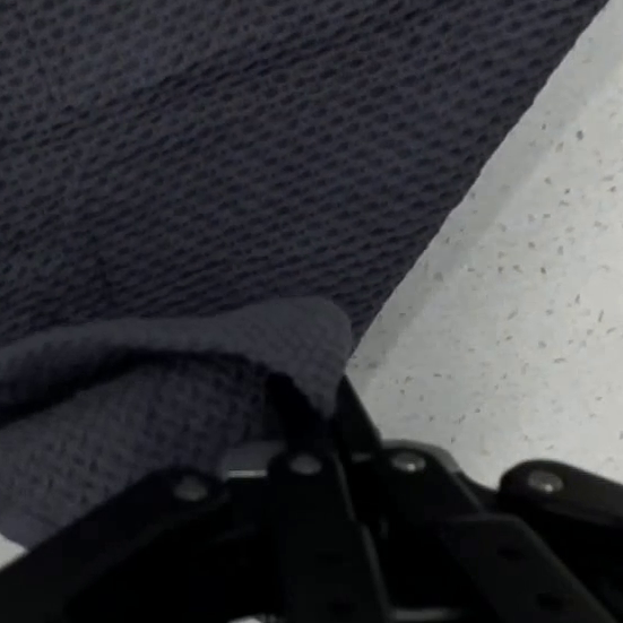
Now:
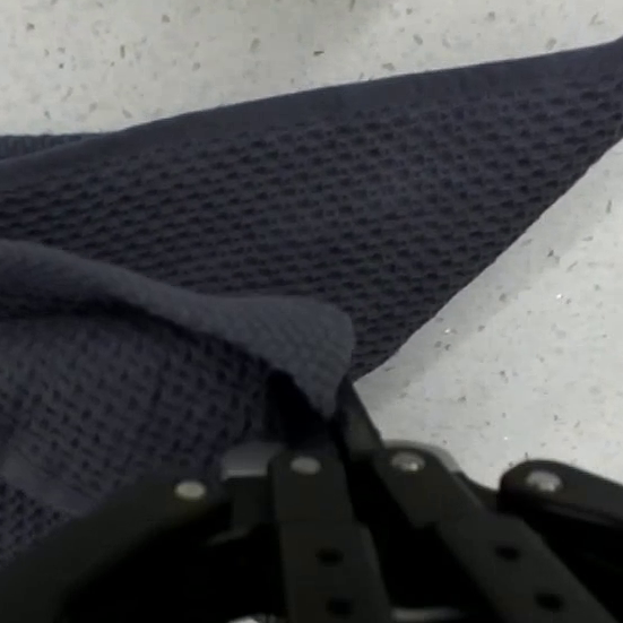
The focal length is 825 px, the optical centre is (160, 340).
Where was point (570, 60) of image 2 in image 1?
out of view
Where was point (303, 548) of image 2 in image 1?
on the gripper
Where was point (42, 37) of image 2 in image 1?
out of view
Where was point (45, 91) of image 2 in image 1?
out of view
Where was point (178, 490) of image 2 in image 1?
on the gripper
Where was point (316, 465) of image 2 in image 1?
on the gripper
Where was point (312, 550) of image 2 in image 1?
on the gripper
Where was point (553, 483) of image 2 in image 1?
on the gripper
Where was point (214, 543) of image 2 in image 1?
on the gripper
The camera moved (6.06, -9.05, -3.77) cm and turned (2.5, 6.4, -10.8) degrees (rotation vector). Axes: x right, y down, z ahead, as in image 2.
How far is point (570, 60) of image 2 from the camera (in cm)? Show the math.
Same point in image 1: out of view, so can't triangulate
Depth by eye ~ 22.9 cm
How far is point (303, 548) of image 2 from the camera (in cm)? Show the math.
Same point in image 1: it moves with the camera, so can't triangulate
Depth by eye ~ 9.9 cm
